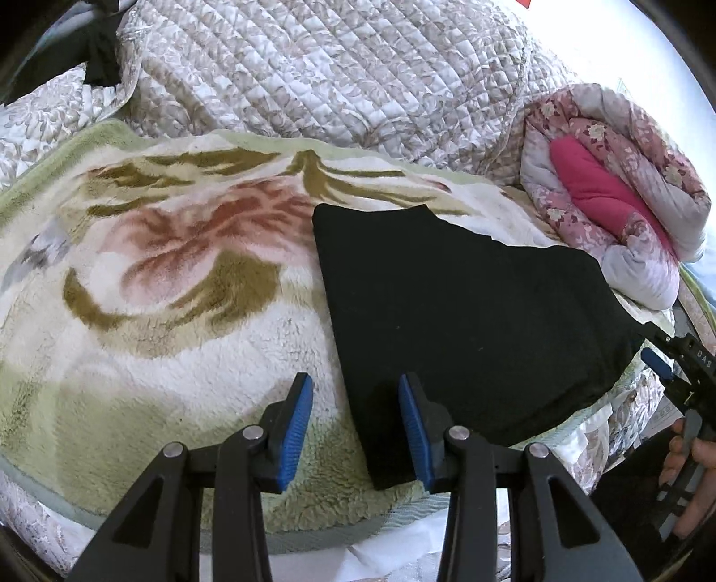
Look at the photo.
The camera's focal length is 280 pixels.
> is the camera less than 0.3 m away from the black pants located at [452, 323]
Return a boolean.
true
> Which is farther away in this picture, the flowered fleece blanket located at [170, 287] or the spot at pixel [421, 421]?
flowered fleece blanket located at [170, 287]
> What is the depth value of the spot at pixel [328, 107]? (Unit: m) Number only.
0.384
> What depth does the camera see the spot at pixel [311, 139] at? (Unit: m) Number only.
0.389
> Estimate depth: the spot at pixel [237, 187]. (Unit: m) Number only.
0.255
> i need the depth for the spot at pixel [416, 406]
(Unit: m) Number only.
0.095
